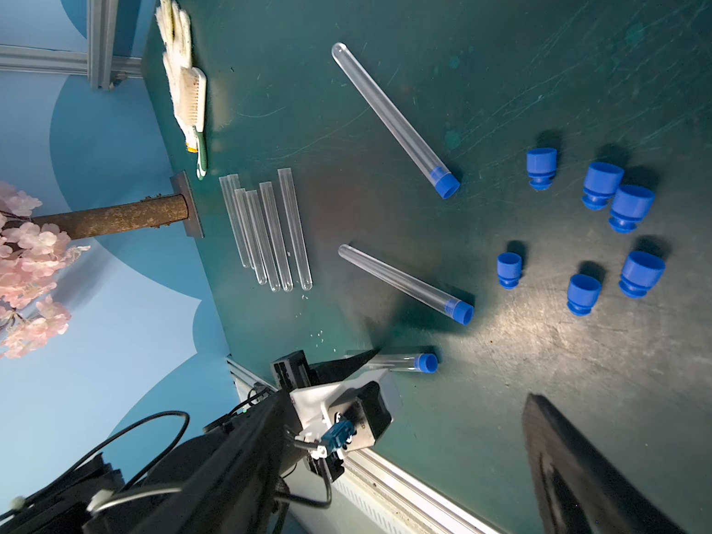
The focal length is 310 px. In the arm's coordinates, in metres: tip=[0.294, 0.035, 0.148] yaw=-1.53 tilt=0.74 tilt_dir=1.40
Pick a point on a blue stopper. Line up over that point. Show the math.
Blue stopper: pixel (634, 198)
Where the gripper would land: (551, 272)
Gap right in the picture: about 0.034 m
Gap up in the picture: about 0.051 m
Picture right, in the arm's axes = (cos(yaw), sin(yaw)) = (cos(-1.53), sin(-1.53)) = (0.041, -0.999)
Picture up, in the arm's axes = (-sin(yaw), cos(yaw)) = (0.999, 0.041)
Move = gap right * picture right + gap up * picture up = 0.034 * (0.041, -0.999) + 0.051 * (0.999, 0.041) = (0.052, -0.032) m
Target = tip + move = (0.294, 0.035) + (0.052, -0.032) = (0.346, 0.003) m
Distance to move = sqrt(0.052^2 + (-0.032)^2) = 0.061 m
Lined up before moving (within 0.02 m)? 0.061 >= 0.02, so no
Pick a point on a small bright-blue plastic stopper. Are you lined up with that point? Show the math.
Small bright-blue plastic stopper: pixel (542, 156)
Where the gripper would land: (551, 272)
Gap right in the picture: about -0.010 m
Gap up in the picture: about 0.066 m
Picture right, in the arm's axes = (cos(yaw), sin(yaw)) = (cos(-1.53), sin(-1.53)) = (0.041, -0.999)
Picture up, in the arm's axes = (-sin(yaw), cos(yaw)) = (0.999, 0.041)
Move = gap right * picture right + gap up * picture up = -0.010 * (0.041, -0.999) + 0.066 * (0.999, 0.041) = (0.066, 0.013) m
Target = tip + move = (0.294, 0.035) + (0.066, 0.013) = (0.360, 0.048) m
Distance to move = sqrt(0.066^2 + 0.013^2) = 0.067 m
Lined up (within 0.02 m)? 0.067 >= 0.02, so no
